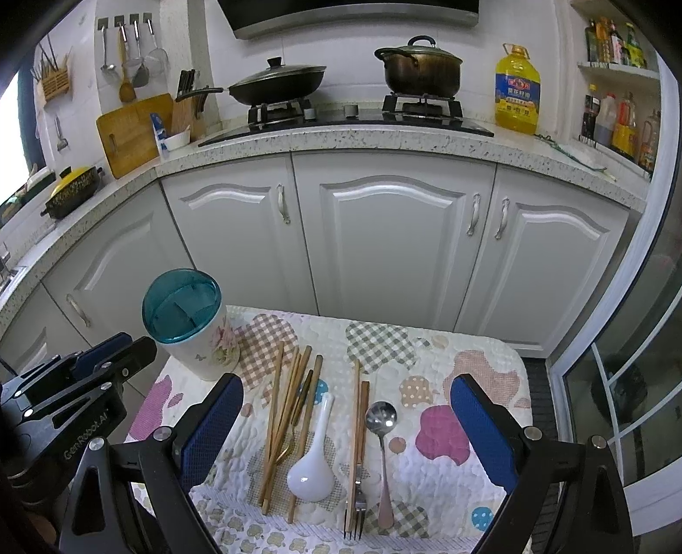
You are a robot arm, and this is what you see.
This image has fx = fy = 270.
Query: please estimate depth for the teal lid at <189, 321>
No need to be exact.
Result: 350 millimeters, roughly.
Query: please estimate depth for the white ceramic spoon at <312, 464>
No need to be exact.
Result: 252 millimeters, roughly.
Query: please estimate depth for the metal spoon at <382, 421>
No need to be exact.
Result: 290 millimeters, roughly.
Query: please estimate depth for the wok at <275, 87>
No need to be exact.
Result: 626 millimeters, roughly.
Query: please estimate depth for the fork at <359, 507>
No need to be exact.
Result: 210 millimeters, roughly.
